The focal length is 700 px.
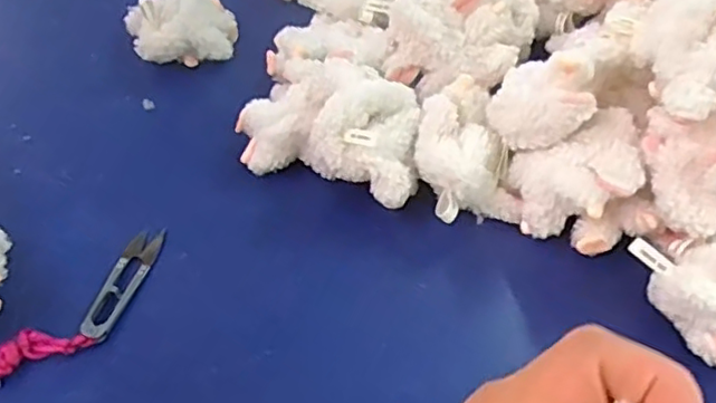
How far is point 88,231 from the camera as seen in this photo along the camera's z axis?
528 mm

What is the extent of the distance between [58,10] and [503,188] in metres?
0.496

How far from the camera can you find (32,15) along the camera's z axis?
27.73 inches

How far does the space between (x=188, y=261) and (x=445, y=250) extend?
7.58 inches

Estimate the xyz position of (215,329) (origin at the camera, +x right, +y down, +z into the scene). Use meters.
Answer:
(-0.097, 0.087, 0.466)

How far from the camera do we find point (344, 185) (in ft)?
1.893

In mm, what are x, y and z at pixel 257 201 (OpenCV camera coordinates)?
(-81, 0, 552)

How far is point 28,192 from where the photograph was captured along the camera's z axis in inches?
21.46

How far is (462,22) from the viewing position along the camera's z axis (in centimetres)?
60.6

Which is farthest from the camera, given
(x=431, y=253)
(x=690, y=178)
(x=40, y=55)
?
(x=40, y=55)

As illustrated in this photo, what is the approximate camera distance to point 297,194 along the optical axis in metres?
0.563

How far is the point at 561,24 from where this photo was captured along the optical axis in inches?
26.31

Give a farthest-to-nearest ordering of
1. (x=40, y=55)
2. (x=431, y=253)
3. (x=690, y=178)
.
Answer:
(x=40, y=55)
(x=431, y=253)
(x=690, y=178)

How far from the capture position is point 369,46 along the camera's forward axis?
61.8cm

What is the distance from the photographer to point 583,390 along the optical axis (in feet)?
0.719

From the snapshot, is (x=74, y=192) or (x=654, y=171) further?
(x=74, y=192)

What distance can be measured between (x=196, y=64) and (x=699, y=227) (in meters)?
0.448

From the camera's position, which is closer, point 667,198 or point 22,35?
point 667,198

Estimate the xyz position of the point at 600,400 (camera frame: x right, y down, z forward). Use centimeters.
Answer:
(7.3, 6.0, 22.0)

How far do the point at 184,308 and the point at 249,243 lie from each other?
7.2cm

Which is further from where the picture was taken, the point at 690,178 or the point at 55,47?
the point at 55,47

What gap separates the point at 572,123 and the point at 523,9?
171 millimetres

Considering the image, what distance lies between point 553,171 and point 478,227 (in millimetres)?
70
